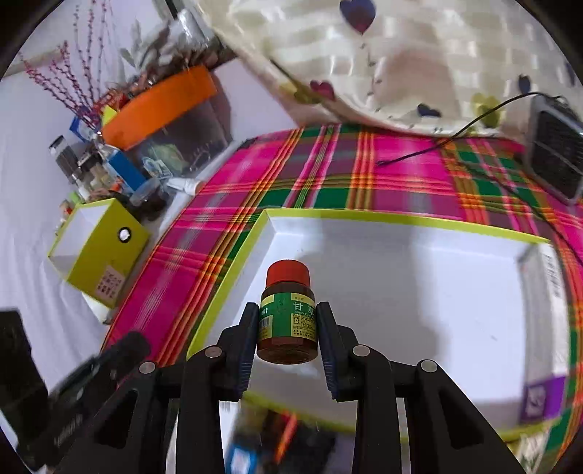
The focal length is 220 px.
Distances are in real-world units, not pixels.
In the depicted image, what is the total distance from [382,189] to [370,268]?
4.29 inches

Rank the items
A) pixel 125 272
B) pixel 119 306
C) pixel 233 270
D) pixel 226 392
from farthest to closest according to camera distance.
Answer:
pixel 125 272 > pixel 119 306 > pixel 233 270 > pixel 226 392

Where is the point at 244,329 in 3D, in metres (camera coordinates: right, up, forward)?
(-0.020, -0.035, 0.094)

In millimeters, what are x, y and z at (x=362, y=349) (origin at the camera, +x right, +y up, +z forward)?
(28, -37, 77)

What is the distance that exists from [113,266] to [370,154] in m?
0.408

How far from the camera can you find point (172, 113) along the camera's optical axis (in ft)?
0.987

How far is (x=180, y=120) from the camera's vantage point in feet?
1.139

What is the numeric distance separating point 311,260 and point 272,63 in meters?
0.328

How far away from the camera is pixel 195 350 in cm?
14.5

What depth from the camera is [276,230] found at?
225mm

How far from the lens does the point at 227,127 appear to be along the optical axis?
1.562ft

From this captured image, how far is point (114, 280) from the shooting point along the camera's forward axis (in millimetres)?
257

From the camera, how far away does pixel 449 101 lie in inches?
9.16

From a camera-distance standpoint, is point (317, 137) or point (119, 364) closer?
point (119, 364)

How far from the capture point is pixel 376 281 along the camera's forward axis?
0.546 feet

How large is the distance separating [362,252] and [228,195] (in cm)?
22.4

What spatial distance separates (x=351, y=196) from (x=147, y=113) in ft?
1.177

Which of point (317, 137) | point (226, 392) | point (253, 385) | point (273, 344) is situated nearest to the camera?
point (226, 392)

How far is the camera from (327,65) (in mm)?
237

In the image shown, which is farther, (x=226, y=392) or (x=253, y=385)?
(x=253, y=385)

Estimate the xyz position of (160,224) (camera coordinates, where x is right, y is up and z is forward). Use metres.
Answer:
(-0.231, 0.048, 0.353)

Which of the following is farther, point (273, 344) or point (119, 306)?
point (119, 306)

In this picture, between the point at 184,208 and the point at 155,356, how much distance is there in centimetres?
24.5
